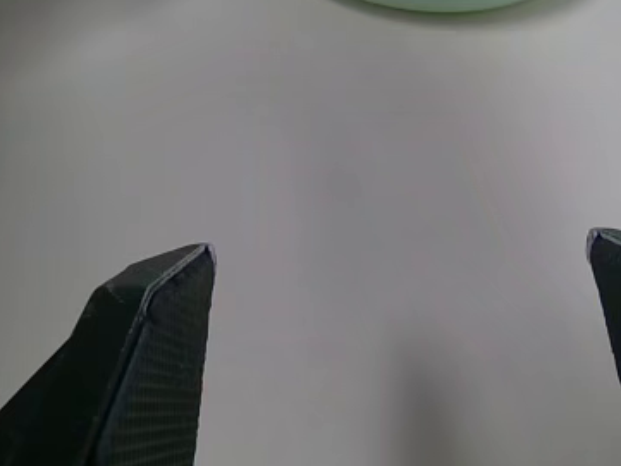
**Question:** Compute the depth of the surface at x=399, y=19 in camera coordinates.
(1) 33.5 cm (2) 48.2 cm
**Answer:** (1) 33.5 cm

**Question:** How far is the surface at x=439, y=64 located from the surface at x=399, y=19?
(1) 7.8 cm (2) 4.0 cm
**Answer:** (2) 4.0 cm

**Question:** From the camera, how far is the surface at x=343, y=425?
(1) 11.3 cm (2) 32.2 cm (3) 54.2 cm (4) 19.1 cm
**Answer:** (4) 19.1 cm

